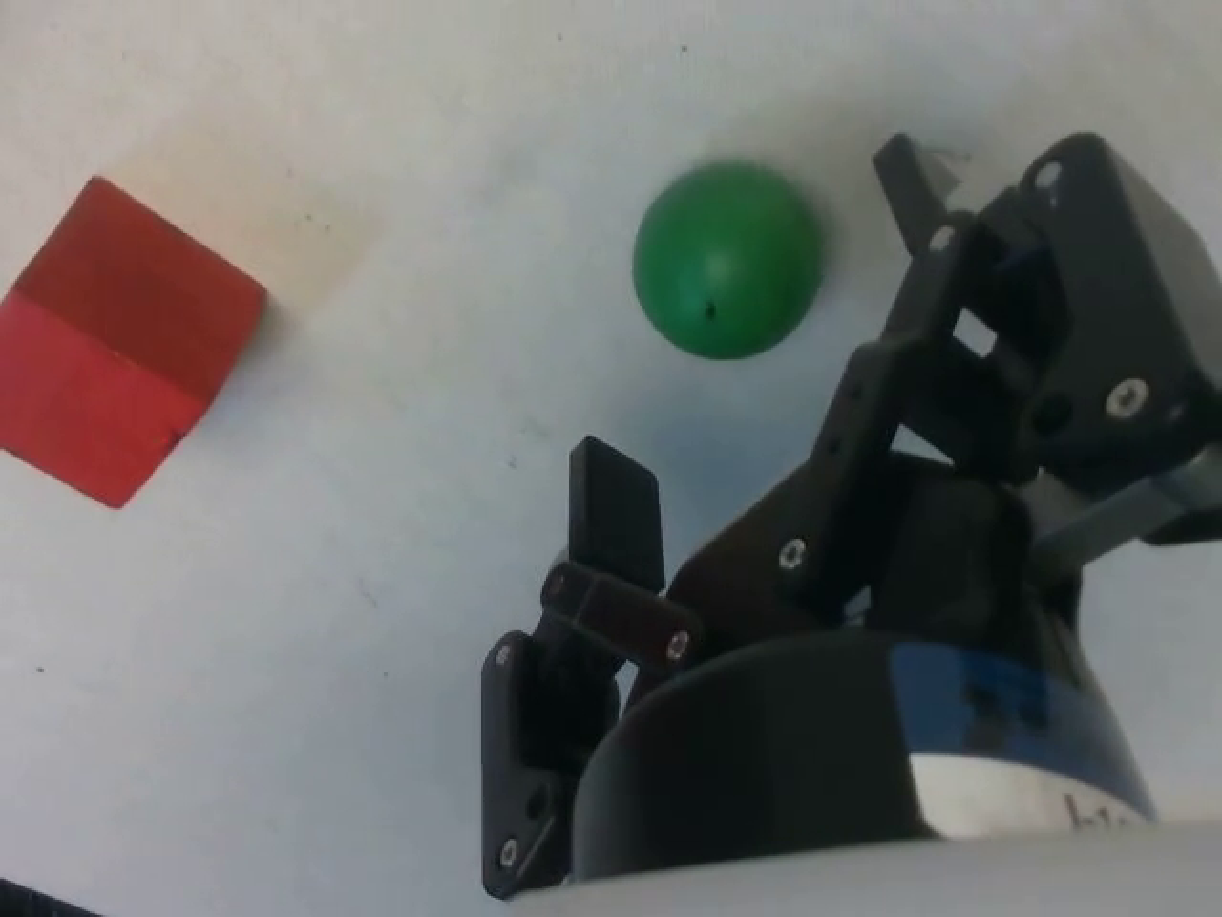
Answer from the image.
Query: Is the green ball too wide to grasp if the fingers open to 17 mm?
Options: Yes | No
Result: Yes
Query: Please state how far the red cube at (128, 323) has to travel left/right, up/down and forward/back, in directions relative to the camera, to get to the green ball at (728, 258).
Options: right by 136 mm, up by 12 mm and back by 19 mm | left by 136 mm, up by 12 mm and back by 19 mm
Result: right by 136 mm, up by 12 mm and back by 19 mm
